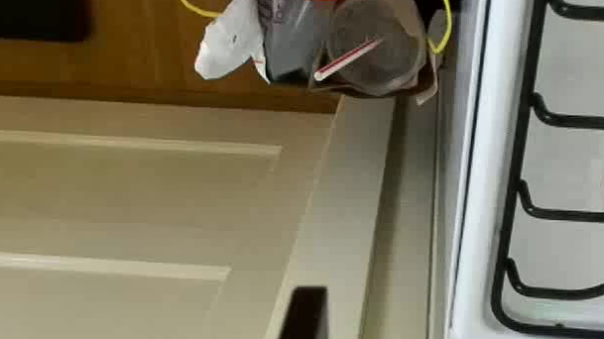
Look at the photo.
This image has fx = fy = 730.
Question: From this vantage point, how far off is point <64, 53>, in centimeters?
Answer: 145.8 centimeters.

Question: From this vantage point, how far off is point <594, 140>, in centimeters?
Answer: 42.0 centimeters.

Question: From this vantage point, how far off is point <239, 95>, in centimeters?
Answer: 143.6 centimeters.

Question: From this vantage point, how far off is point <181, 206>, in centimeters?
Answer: 112.9 centimeters.

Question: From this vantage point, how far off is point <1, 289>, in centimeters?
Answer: 95.9 centimeters.

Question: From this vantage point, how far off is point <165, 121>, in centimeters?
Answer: 139.3 centimeters.

